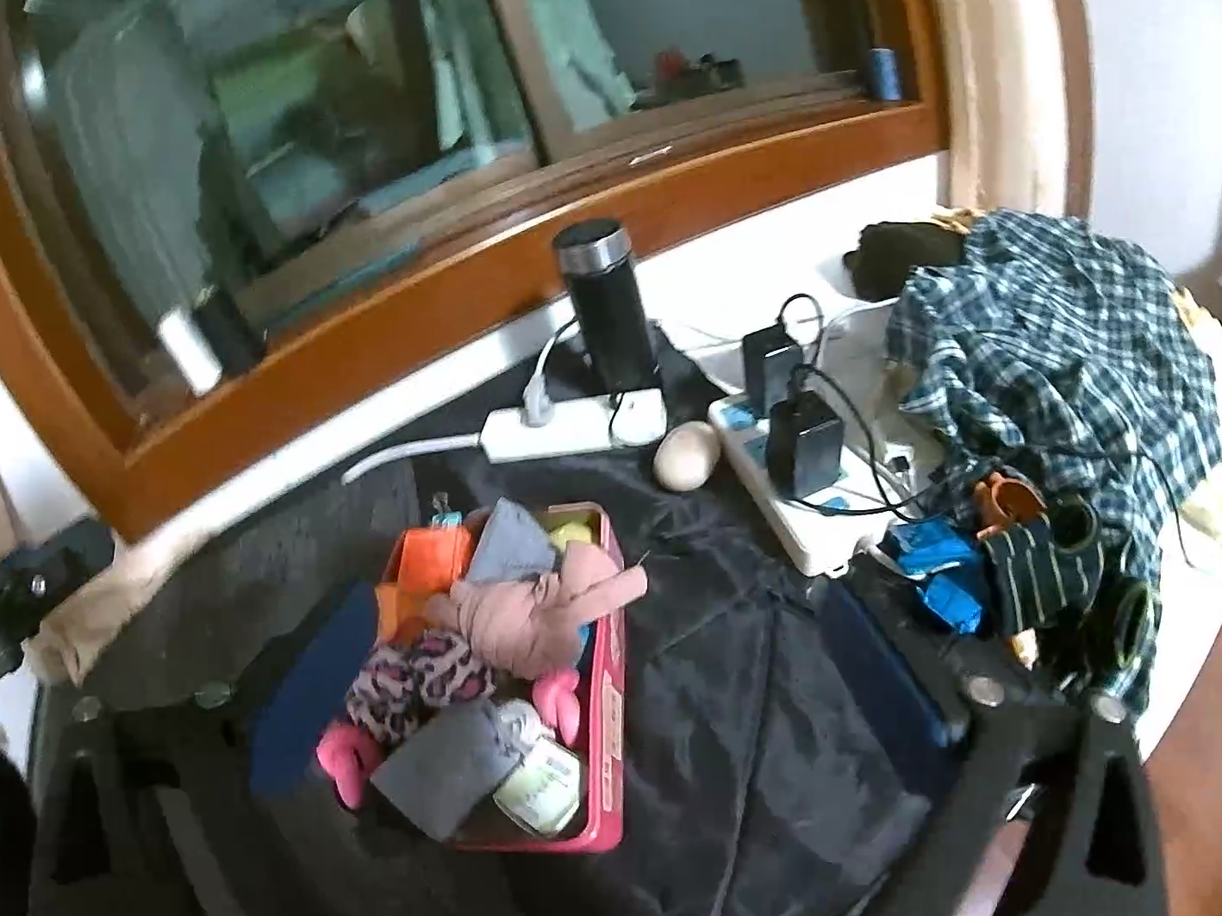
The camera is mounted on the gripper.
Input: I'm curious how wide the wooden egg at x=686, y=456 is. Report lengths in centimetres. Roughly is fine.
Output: Best guess: 5 centimetres.
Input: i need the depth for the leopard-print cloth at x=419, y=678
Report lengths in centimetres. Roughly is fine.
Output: I'd estimate 26 centimetres.
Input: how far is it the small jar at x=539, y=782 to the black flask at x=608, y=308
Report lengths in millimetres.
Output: I'd say 378 millimetres.
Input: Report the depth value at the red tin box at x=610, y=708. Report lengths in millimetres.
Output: Looks like 287 millimetres.
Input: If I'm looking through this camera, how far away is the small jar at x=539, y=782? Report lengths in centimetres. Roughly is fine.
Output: 24 centimetres from the camera.
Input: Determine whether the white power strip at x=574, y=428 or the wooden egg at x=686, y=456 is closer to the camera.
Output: The wooden egg, I think.
